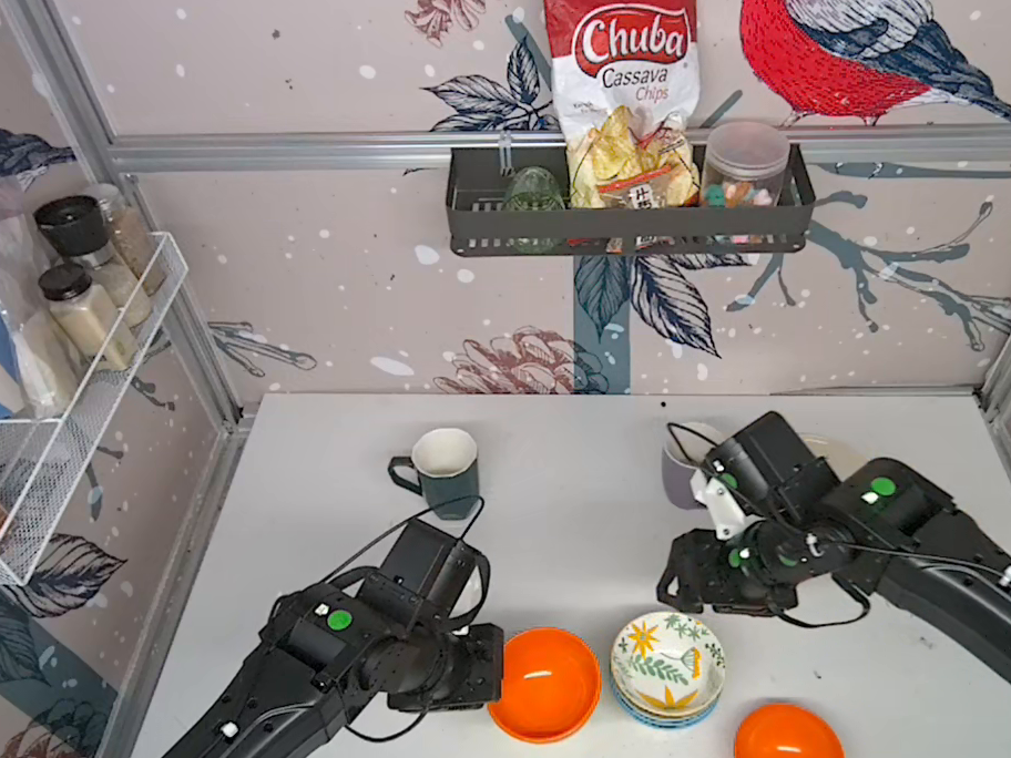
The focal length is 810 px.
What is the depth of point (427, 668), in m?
0.618
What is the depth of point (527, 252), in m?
0.897
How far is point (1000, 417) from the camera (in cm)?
126.7
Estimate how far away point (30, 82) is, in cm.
84.8
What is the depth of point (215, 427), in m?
1.257
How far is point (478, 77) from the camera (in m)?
0.924
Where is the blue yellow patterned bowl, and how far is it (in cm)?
(659, 719), 83.8 cm
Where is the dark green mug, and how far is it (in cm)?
(447, 462), 105.7 cm
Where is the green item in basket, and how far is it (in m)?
(533, 186), 0.948 m
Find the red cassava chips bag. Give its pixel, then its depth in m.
(624, 38), 0.804 m
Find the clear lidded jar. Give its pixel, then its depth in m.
(745, 160), 0.830 m
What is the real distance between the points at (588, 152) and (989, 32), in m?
0.467
